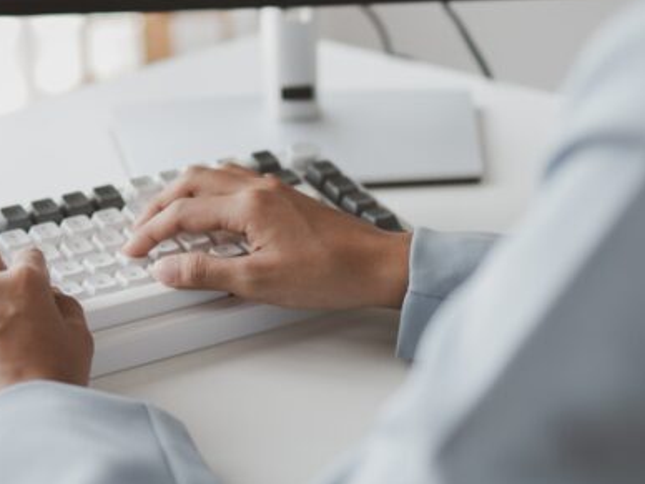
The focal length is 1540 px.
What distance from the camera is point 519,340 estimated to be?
1.46 feet

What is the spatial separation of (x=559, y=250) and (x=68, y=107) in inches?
33.5

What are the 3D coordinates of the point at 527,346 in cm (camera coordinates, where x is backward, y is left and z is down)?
(-44, -6, 3)

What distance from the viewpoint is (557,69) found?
2058mm

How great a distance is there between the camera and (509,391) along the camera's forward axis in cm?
45

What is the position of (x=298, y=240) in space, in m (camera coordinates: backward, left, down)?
(-0.91, 0.01, 0.00)

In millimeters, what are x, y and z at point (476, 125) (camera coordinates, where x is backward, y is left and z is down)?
(-1215, -118, -91)

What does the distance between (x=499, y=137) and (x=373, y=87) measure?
0.14m

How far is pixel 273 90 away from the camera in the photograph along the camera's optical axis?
1225 mm

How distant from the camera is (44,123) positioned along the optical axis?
1209 millimetres

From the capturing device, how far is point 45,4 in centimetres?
106

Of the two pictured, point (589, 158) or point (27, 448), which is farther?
point (27, 448)

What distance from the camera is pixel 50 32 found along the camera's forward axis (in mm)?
2209

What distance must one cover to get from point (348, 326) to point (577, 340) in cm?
49

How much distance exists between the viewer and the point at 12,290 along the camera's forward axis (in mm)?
799

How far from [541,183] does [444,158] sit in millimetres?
668

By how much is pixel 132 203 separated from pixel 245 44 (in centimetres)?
48

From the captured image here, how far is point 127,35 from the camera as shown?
7.38ft

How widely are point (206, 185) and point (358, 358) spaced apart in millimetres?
154
